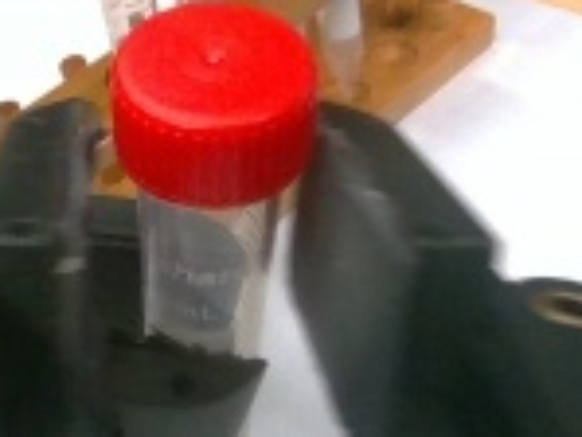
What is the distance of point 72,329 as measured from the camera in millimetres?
89

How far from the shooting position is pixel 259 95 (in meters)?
0.08

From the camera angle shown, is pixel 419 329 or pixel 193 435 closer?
pixel 419 329

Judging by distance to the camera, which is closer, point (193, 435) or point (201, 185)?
point (201, 185)

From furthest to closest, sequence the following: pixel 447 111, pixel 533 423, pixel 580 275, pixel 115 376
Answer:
1. pixel 447 111
2. pixel 580 275
3. pixel 115 376
4. pixel 533 423

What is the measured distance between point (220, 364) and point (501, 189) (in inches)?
9.26

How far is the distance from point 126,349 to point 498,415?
52 mm

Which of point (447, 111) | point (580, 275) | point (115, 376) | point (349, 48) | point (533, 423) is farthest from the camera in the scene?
point (447, 111)

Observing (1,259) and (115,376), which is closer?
(1,259)

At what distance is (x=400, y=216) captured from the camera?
0.254 ft

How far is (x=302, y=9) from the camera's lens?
27.7 centimetres

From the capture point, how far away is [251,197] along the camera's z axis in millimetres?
86

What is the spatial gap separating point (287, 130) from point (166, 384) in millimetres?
41

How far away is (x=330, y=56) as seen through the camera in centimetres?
33.7

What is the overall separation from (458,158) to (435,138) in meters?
0.01

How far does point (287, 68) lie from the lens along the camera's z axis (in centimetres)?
8.4

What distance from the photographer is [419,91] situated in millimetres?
358

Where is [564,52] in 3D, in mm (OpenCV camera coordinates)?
(110, -70, 375)

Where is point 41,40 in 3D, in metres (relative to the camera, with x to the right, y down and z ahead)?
(-0.129, -0.092, 0.422)

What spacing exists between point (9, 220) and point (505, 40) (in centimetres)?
33.9

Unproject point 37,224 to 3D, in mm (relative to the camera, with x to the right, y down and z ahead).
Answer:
(-23, 1, 75)

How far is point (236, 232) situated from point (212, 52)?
2.0 centimetres

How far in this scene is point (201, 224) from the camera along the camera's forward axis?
8.9 cm
